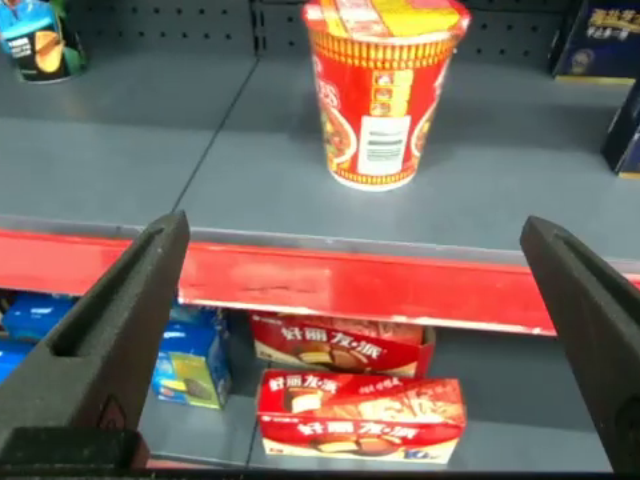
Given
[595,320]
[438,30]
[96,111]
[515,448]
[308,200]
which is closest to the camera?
[595,320]

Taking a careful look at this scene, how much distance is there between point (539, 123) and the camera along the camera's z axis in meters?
0.367

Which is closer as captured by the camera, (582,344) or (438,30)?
(582,344)

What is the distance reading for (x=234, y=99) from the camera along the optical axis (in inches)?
15.78

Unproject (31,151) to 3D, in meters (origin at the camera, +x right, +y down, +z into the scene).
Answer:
(-0.226, -0.069, 0.343)

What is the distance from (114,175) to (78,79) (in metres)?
0.188

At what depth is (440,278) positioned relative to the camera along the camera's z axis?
0.254 m

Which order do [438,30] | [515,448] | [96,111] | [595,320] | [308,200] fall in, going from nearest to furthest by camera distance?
[595,320]
[438,30]
[308,200]
[96,111]
[515,448]

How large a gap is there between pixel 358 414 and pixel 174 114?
0.367 m

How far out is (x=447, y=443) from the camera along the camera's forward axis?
0.506 metres

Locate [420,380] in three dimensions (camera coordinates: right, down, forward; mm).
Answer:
(119, 166, 512)

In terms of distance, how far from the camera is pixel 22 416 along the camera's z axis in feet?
0.211

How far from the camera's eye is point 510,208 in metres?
0.283

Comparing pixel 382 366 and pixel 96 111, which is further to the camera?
pixel 382 366

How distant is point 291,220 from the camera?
276mm

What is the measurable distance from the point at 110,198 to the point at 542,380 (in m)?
0.614

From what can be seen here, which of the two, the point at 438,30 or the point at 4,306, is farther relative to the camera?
the point at 4,306

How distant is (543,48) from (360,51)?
34.7 cm

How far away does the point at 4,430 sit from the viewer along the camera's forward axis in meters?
0.062

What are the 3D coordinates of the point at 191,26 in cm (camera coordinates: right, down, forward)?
(-13.8, -23.1, 46.9)

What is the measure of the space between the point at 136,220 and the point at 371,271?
0.151 metres

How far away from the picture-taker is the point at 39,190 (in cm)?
30.6

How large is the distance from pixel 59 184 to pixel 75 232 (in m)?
0.053
